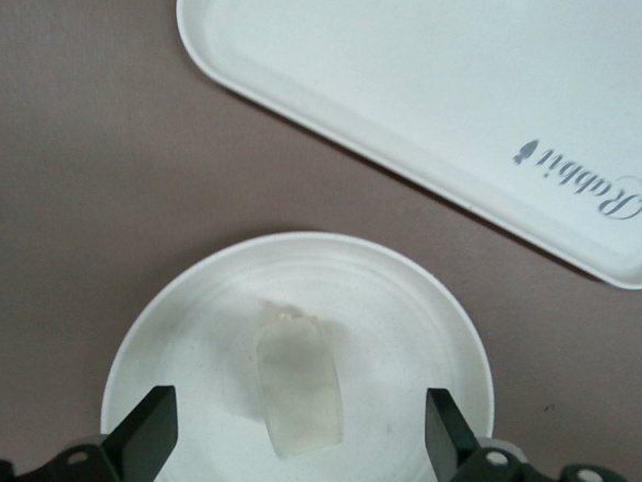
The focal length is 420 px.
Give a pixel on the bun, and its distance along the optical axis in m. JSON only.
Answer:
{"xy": [297, 385], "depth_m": 0.219}

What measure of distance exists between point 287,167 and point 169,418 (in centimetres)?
12.9

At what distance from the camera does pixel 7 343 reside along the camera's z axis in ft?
0.702

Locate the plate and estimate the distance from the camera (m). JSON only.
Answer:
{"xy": [400, 314], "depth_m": 0.225}

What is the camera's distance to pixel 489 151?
22.6 centimetres

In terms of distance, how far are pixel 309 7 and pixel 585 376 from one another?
260 millimetres

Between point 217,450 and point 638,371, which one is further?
point 638,371

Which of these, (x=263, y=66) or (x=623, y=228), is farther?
(x=623, y=228)

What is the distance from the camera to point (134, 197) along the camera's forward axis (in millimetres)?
213

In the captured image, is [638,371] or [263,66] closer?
[263,66]

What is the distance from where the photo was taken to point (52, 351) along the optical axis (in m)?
0.217

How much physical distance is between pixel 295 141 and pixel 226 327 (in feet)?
0.335

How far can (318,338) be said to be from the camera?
0.731 feet

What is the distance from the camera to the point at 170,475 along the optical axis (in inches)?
8.66

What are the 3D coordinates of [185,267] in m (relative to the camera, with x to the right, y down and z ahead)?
(-0.070, 0.014, 0.220)

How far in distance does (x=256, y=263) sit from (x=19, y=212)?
0.389ft

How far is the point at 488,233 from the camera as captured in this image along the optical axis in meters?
0.234

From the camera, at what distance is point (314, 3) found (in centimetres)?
20.8

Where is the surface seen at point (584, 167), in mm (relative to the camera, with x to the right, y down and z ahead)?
(147, -41, 233)
